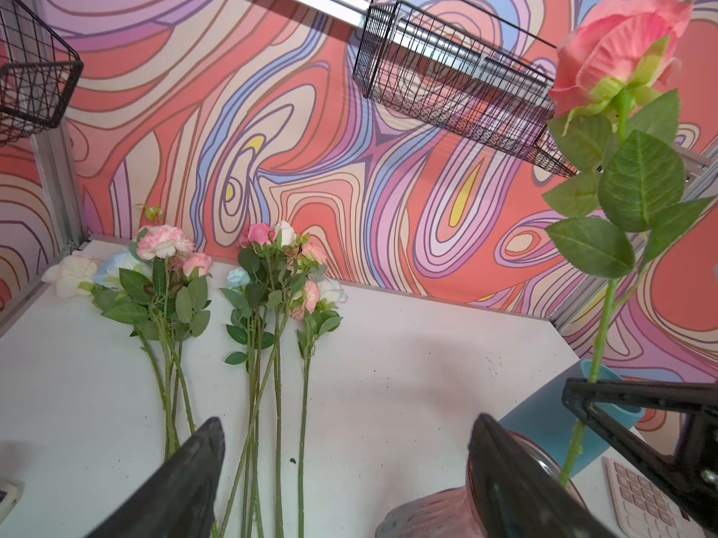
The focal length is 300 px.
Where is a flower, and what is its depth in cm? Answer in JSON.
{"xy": [164, 240], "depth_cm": 45.9}
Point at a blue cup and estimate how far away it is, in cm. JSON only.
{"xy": [538, 419], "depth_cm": 38.9}
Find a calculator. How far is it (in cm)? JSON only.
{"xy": [649, 514], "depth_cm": 46.5}
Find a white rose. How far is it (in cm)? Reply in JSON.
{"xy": [284, 230], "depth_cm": 59.2}
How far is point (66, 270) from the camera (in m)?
0.42
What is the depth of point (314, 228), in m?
0.65
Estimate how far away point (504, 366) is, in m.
0.65
